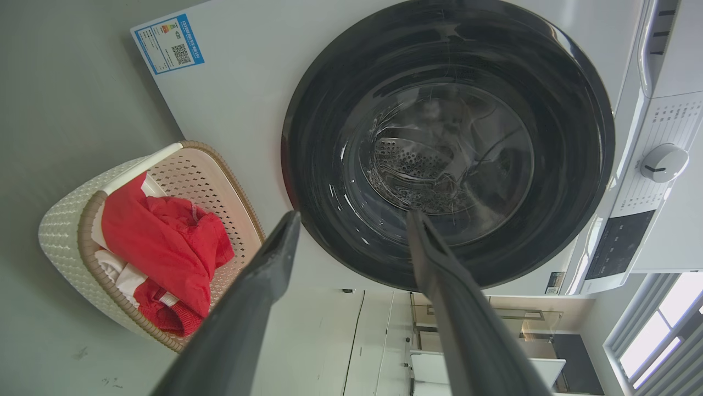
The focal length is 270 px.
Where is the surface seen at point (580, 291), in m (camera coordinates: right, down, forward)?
(0.485, 0.170, 0.556)

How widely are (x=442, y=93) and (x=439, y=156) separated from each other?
11.1 centimetres

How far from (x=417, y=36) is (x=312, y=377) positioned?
1242 millimetres

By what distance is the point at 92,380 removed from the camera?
373 mm

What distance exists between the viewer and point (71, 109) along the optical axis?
0.36 m

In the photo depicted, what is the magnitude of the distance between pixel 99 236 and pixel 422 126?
0.51 metres

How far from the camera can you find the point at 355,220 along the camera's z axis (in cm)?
52.8

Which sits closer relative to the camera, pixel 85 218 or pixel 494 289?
pixel 85 218

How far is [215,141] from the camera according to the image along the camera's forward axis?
48.9cm

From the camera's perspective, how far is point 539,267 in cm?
46.3

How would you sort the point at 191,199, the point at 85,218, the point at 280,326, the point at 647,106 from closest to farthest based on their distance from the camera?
the point at 85,218 < the point at 647,106 < the point at 191,199 < the point at 280,326

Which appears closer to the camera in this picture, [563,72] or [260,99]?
[563,72]

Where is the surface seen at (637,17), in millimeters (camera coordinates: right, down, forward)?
(343, -234, 293)

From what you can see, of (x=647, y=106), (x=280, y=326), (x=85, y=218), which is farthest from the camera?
(x=280, y=326)

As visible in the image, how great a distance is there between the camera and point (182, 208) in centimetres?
47.3

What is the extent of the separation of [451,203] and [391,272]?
0.604ft

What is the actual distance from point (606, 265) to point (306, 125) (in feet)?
2.06

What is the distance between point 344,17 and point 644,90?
415mm

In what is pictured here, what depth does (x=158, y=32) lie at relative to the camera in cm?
40.7

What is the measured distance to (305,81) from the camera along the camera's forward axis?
1.245ft

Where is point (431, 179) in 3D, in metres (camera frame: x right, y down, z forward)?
(0.146, -0.060, 0.495)

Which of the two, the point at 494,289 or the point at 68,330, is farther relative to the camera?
the point at 494,289

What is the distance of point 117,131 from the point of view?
0.42 meters
